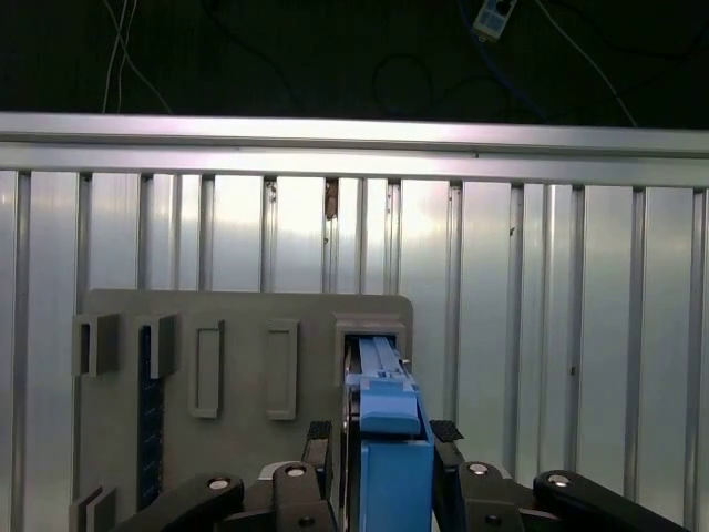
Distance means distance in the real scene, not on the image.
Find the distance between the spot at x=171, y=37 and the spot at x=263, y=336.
114.1 cm

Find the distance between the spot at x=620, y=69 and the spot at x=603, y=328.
112.3 cm

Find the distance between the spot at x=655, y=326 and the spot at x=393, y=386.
23.3 cm

